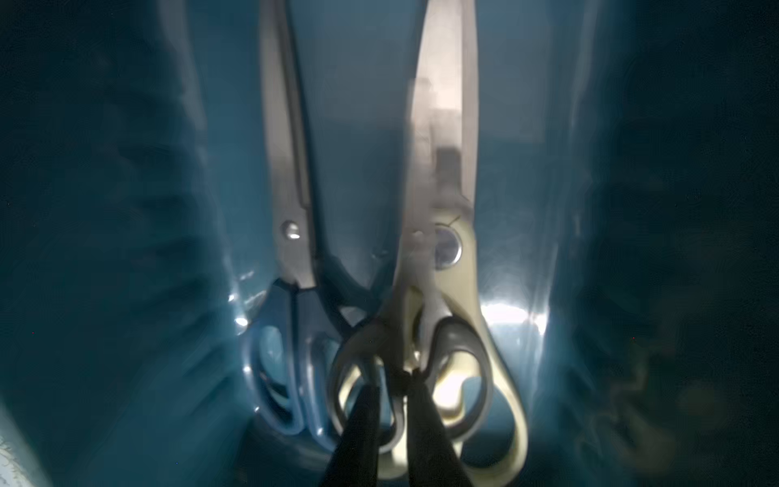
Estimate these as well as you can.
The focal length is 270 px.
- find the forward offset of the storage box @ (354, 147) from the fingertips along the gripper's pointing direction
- 1.5 inches.
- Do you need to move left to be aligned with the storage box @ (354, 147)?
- Yes.
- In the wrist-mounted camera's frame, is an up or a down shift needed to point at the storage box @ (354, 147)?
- Up.
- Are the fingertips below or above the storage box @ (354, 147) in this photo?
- Below.
